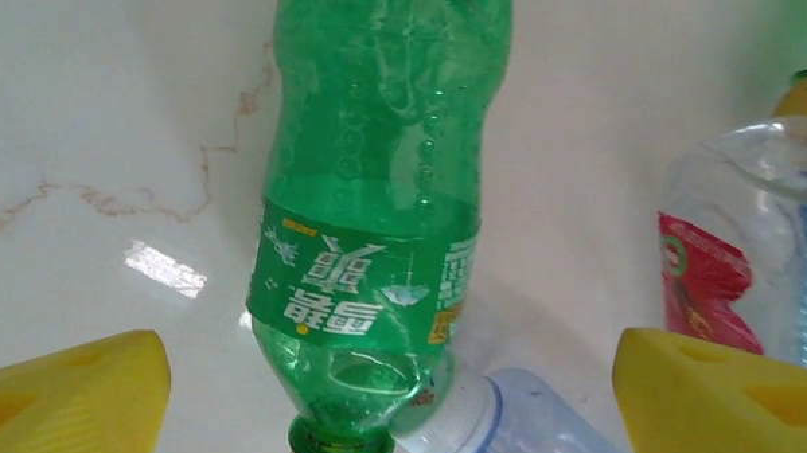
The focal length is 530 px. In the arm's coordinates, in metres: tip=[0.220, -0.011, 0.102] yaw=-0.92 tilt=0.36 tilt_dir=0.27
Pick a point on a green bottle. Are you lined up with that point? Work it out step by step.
Green bottle: pixel (381, 175)
Where the gripper would land: (372, 298)
Gap right in the image ≈ 0.003 m
Gap up in the image ≈ 0.029 m
Image right, in the arm's axes = (cos(yaw), sin(yaw)) = (cos(-0.92), sin(-0.92)) = (0.606, -0.796)
Image up, in the arm's axes = (-sin(yaw), cos(yaw)) = (0.796, 0.606)
Move = gap right × image right + gap up × image up = 0.003 × (0.606, -0.796) + 0.029 × (0.796, 0.606) = (0.025, 0.015) m
Goal = tip + move = (0.220, -0.011) + (0.025, 0.015) = (0.245, 0.004) m
Distance to move = √(0.025² + 0.015²) = 0.029 m
Lined up (within 0.02 m)? 0.029 ≥ 0.02, so no
